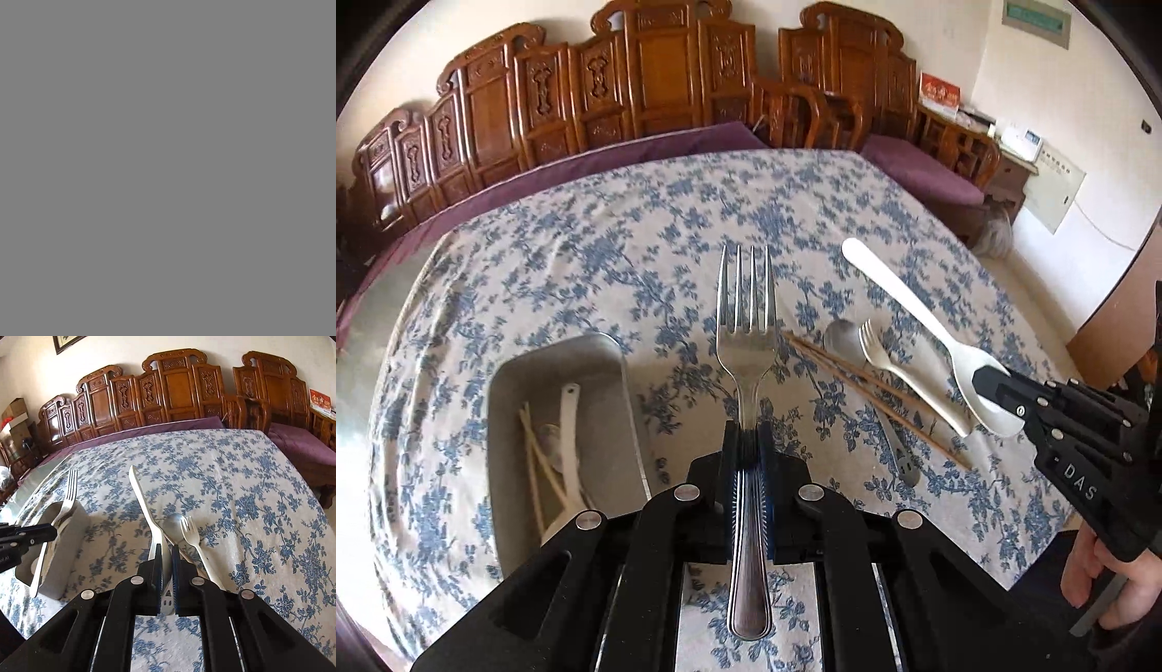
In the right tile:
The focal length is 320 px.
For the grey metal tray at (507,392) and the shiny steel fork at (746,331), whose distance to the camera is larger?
The grey metal tray
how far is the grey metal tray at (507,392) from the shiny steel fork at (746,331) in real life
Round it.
~9 inches
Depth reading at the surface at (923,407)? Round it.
~10 inches
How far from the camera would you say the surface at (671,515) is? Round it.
~3 inches
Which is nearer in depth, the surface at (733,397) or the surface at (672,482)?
The surface at (672,482)
